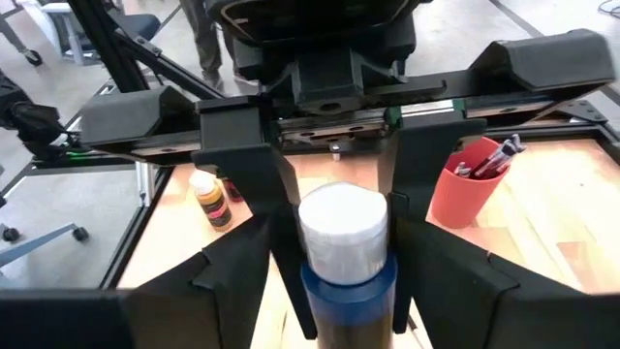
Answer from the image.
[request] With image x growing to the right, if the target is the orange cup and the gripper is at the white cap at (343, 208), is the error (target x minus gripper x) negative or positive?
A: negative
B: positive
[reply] B
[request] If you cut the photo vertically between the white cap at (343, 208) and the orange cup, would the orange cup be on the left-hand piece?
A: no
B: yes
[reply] A
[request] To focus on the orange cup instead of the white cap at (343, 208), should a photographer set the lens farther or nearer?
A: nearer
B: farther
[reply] B
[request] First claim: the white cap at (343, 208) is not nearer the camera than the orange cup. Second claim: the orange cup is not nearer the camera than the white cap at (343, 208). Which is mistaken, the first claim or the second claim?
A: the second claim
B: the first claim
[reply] B
